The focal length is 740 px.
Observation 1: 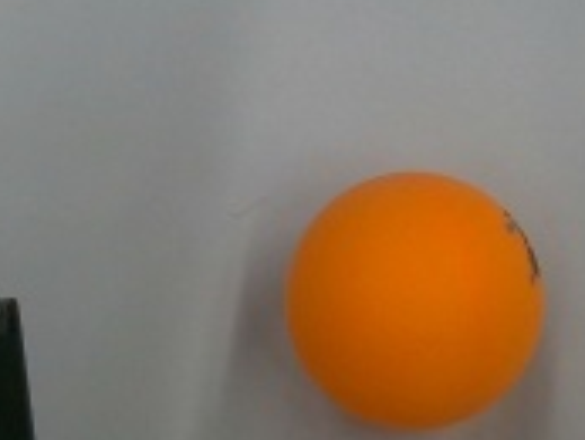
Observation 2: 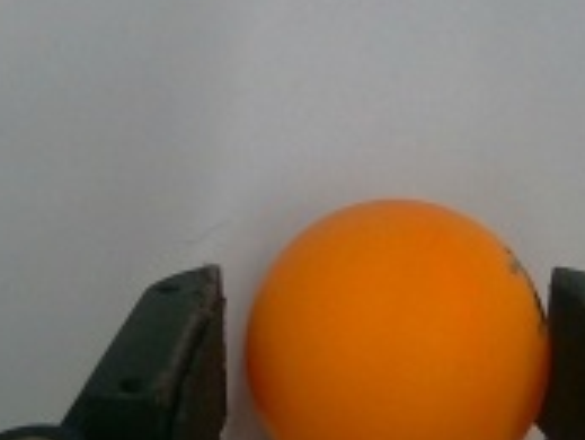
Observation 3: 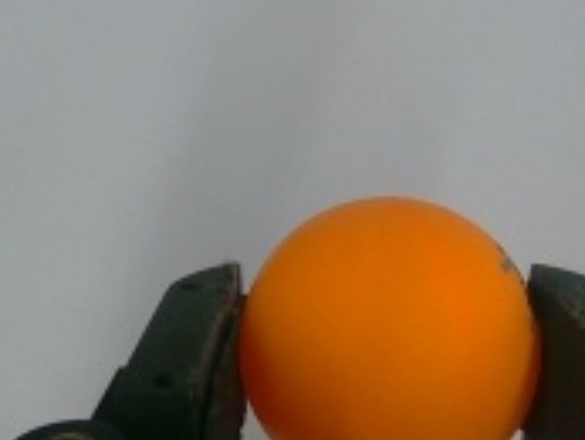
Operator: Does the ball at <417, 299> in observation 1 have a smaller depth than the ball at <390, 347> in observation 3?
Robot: no
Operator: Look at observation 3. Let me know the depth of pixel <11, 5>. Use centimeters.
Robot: 38.8
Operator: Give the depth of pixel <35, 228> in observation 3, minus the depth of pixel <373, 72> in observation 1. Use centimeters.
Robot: 18.5
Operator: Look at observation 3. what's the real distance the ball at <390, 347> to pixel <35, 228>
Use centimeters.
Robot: 29.6
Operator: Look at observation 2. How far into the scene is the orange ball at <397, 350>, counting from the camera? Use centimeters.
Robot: 7.4
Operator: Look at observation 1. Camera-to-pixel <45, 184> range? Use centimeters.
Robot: 16.1
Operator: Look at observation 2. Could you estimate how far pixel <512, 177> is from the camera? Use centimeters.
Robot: 13.2
